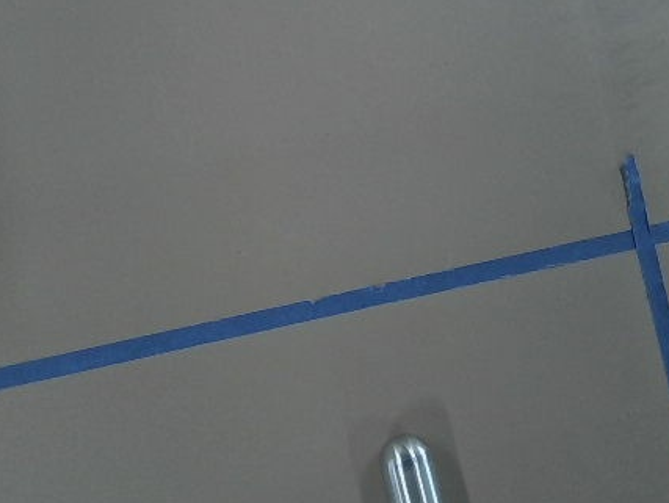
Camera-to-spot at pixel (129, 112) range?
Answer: About 34 cm
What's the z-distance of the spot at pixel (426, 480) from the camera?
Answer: About 34 cm
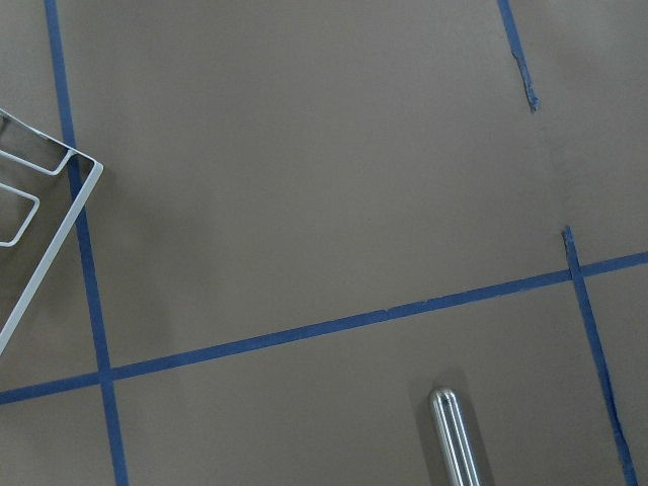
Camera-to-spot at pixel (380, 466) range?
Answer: About 38 cm
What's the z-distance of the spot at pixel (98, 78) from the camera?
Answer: About 41 cm
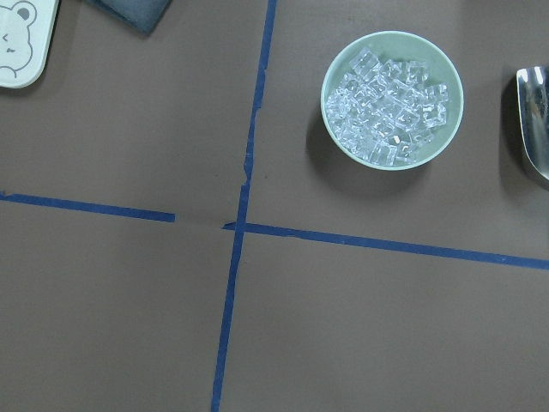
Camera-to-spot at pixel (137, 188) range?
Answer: About 44 cm
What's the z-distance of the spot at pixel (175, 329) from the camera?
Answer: About 42 cm
